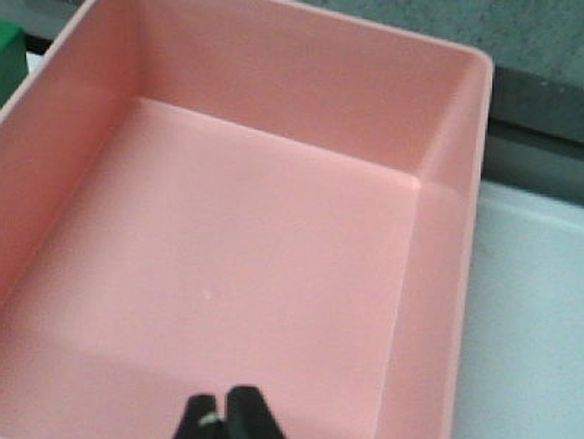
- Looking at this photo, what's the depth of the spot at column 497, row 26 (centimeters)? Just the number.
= 47.9
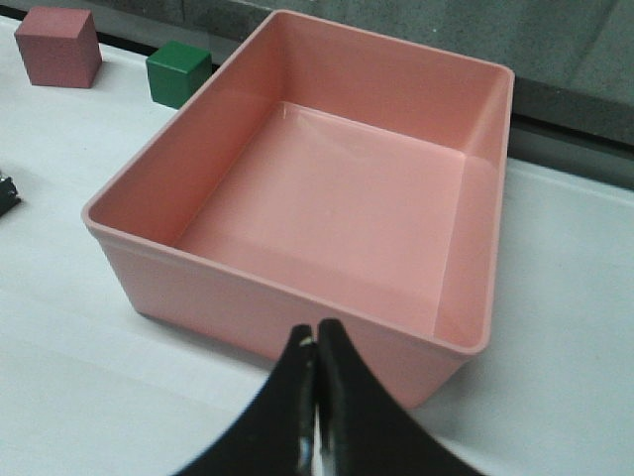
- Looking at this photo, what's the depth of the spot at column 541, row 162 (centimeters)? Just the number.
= 53.7
